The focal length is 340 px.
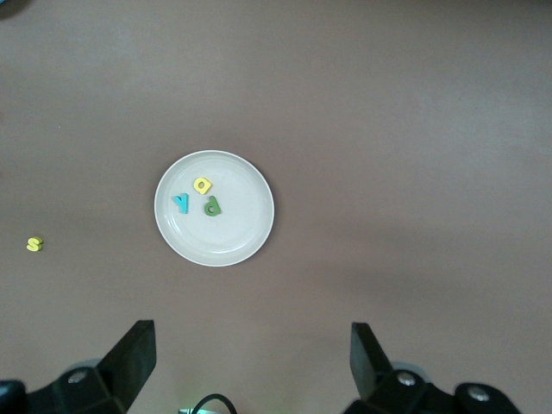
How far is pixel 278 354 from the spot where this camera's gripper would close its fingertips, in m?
0.527

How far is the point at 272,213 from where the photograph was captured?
55.6 cm

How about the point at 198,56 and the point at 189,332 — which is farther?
the point at 189,332

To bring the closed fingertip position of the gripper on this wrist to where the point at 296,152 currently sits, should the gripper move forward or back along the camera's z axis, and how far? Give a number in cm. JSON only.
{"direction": "forward", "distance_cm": 39.3}

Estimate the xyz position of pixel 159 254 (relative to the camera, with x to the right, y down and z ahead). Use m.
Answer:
(-0.212, 0.082, 0.597)

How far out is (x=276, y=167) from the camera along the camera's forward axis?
563mm

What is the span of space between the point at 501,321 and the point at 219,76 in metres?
0.675

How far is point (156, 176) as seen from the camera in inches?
22.24

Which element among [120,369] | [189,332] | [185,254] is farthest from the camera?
[189,332]

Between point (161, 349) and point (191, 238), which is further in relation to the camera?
point (161, 349)

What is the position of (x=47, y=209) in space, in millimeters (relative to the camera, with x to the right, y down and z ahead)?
(-401, 1, 576)

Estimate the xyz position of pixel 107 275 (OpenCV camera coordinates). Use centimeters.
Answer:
(-31.2, 12.3, 60.6)

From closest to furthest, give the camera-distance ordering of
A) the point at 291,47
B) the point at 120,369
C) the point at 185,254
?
the point at 120,369 < the point at 291,47 < the point at 185,254

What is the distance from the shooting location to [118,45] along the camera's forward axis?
0.518 m

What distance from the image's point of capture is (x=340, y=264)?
23.66 inches

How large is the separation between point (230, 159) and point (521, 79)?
1.601 feet

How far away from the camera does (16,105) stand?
0.537 metres

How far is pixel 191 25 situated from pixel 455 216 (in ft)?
1.773

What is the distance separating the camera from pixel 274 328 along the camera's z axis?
0.629m

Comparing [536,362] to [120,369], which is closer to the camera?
[120,369]

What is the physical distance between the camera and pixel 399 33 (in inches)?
20.38

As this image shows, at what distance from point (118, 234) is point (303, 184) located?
33.7 centimetres

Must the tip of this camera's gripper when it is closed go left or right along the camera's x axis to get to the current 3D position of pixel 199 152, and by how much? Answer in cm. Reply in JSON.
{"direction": "left", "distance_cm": 11.4}

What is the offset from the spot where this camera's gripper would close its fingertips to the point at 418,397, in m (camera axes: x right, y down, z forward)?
(0.052, -0.005, -0.067)

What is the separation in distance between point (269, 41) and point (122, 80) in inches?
9.57

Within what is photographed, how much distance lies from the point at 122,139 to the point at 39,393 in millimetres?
511

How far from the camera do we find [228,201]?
57.0 centimetres
